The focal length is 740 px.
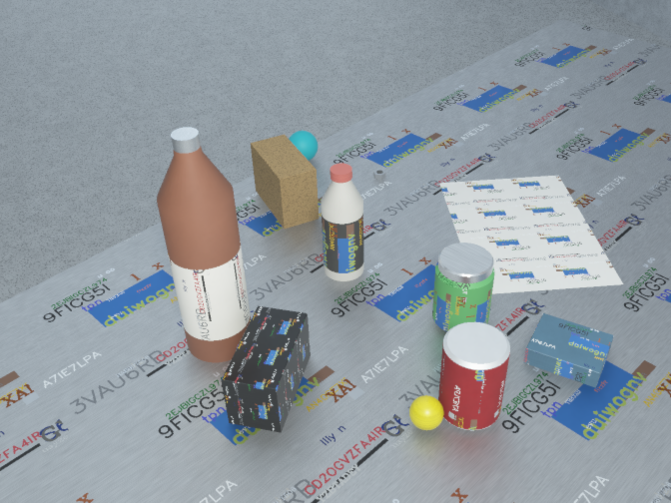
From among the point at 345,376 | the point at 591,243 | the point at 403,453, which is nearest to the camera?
the point at 403,453

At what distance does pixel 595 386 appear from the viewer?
2.968 ft

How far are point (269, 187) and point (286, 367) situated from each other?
424 mm

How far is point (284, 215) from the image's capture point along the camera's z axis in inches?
46.16

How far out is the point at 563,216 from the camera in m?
1.195

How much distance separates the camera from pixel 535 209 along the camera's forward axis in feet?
3.978

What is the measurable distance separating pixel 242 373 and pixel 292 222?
39.7cm

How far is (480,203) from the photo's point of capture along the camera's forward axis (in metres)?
1.231

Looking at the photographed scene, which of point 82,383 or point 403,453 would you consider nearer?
point 403,453

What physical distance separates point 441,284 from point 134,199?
73.88 inches

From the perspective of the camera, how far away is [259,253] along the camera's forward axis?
3.739 ft

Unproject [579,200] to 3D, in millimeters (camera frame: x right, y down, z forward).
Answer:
(406, -86, 1230)

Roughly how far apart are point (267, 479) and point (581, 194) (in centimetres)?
73.8

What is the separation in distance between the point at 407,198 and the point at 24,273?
1512 millimetres

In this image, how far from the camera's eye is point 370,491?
0.800 m

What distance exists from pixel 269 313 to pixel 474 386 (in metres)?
0.268

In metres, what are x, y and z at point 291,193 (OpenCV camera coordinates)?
(-0.070, -0.091, 1.155)

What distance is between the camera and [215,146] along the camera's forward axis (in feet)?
9.475

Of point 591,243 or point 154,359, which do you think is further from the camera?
point 591,243

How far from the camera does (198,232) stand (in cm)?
83.2

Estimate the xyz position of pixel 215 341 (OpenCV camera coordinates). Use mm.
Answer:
(-153, 115, 937)

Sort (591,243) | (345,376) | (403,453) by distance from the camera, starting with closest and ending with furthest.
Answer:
1. (403,453)
2. (345,376)
3. (591,243)
